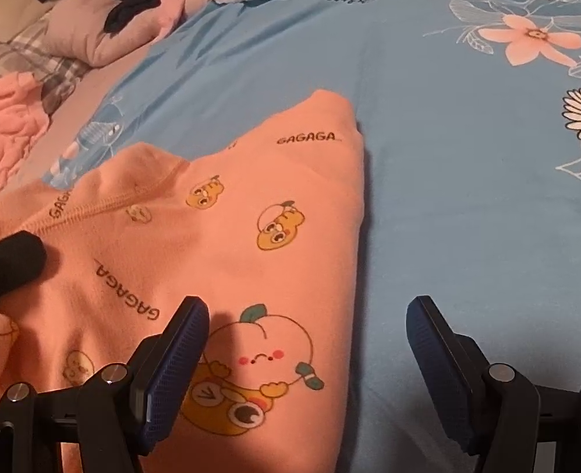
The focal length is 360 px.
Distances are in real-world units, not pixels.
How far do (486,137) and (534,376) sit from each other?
133 mm

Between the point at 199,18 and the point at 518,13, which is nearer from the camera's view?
the point at 518,13

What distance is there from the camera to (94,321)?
0.126 m

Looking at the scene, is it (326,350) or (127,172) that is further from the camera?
(127,172)

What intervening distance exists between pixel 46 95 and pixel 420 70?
2.957ft

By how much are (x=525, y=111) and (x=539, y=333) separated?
14.0 cm

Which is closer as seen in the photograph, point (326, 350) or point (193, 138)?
point (326, 350)

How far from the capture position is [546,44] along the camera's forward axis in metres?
0.197

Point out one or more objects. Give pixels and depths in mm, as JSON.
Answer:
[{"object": "sky-blue flower-patterned bedsheet", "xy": [458, 89], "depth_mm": 208}]

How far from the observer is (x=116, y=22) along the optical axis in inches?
26.48

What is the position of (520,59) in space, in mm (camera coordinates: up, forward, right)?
(128, 201, 168)

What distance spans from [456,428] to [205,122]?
0.306 metres

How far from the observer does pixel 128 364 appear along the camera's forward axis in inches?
3.21

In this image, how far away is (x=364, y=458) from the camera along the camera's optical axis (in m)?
0.113

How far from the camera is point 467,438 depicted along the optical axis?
0.063 metres

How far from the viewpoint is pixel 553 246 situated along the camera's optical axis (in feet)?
0.405

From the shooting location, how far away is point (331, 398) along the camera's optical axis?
0.112 metres

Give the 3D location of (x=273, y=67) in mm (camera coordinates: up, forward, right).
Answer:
(162, 321, -18)
